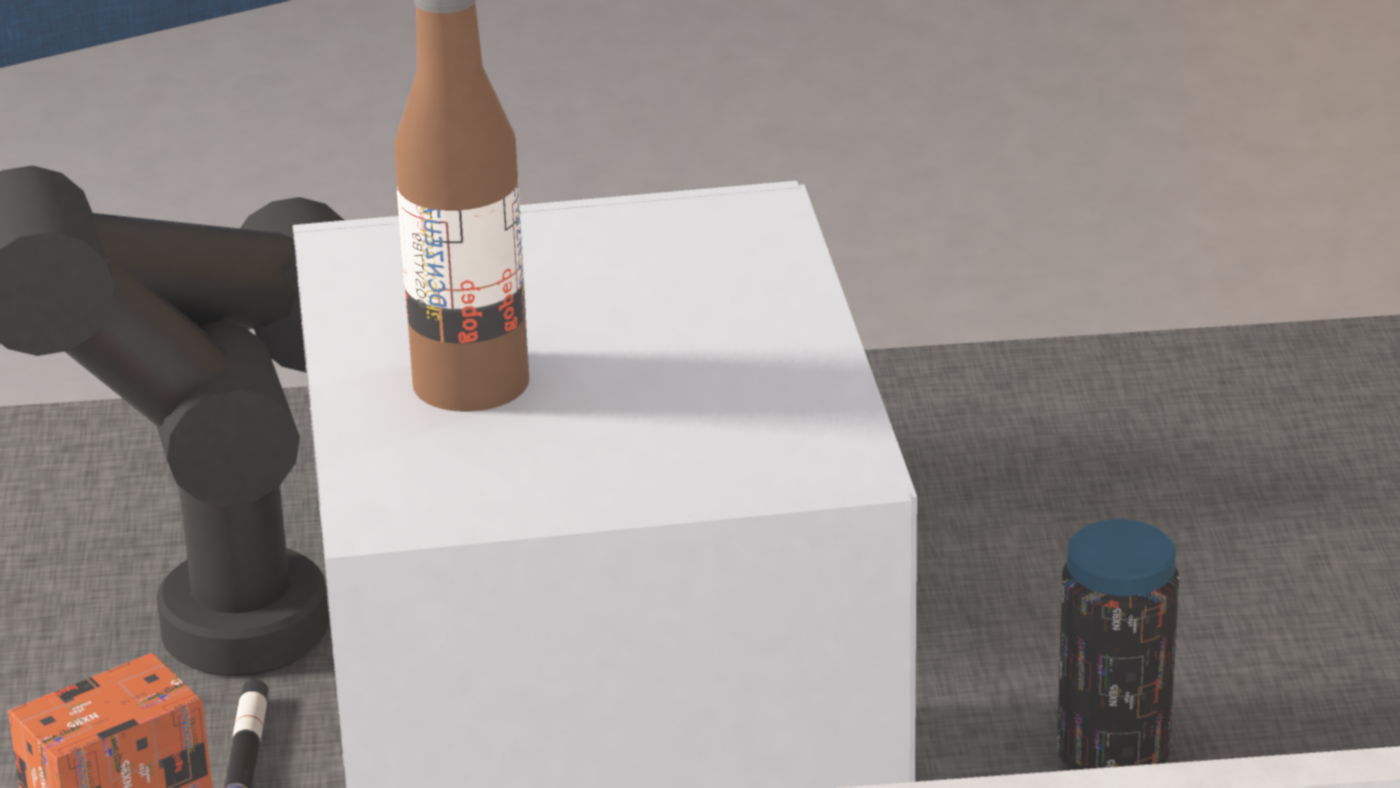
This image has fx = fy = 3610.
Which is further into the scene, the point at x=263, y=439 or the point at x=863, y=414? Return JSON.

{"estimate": "point at x=263, y=439"}

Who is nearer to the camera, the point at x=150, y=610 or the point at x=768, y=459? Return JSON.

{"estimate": "point at x=768, y=459"}

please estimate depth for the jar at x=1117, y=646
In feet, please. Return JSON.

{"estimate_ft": 6.9}

